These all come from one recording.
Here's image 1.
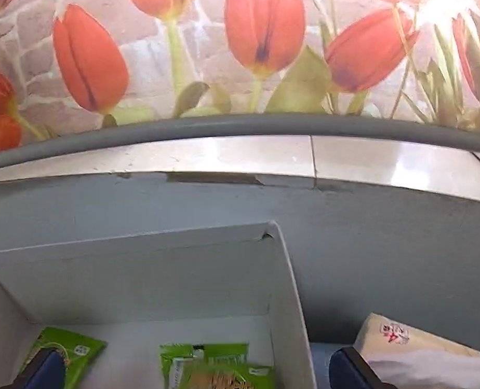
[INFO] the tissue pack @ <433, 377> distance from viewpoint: 12.8 centimetres
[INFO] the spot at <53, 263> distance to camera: 24.6 centimetres
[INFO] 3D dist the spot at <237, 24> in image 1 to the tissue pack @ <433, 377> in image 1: 25.8 centimetres
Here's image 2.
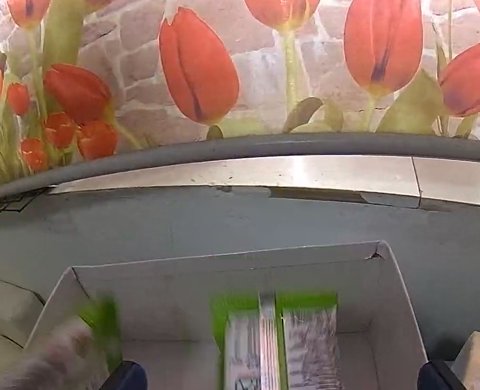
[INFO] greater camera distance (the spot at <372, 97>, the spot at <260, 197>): the spot at <260, 197>
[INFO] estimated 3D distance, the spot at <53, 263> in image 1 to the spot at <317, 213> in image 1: 25.0 centimetres
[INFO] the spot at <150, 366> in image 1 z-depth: 25.2 centimetres
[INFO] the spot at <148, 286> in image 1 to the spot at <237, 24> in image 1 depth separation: 5.0 centimetres
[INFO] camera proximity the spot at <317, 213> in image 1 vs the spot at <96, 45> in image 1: the spot at <96, 45> in image 1
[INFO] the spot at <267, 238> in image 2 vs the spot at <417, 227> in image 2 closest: the spot at <417, 227> in image 2
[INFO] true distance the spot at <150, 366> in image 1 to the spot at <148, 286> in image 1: 7.6 centimetres
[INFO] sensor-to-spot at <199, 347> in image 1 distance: 25.5 centimetres
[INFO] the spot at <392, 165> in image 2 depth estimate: 31.4 centimetres
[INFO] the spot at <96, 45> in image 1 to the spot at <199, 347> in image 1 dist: 27.3 centimetres
